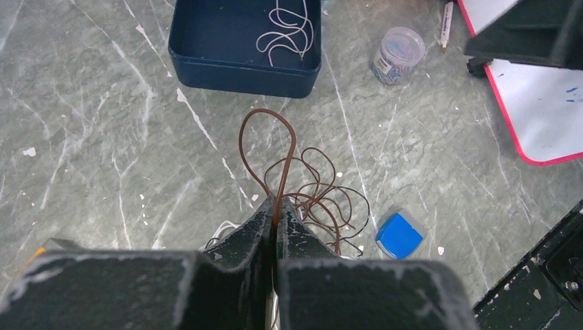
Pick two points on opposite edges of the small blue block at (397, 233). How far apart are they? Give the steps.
True span ≈ 4.6 cm
Endpoints: (385, 222), (415, 249)
Span in pixels = √((415 - 385)² + (249 - 222)²) = 40 px
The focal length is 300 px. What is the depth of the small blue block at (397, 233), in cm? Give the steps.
Distance from the camera = focal length · true span / span in pixels = 300 · 4.6 / 40 = 34.5 cm
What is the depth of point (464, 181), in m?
0.410
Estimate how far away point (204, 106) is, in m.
0.384
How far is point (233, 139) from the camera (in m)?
0.377
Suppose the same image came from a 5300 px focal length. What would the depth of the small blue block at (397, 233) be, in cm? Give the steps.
Distance from the camera = focal length · true span / span in pixels = 5300 · 4.6 / 40 = 609.5 cm
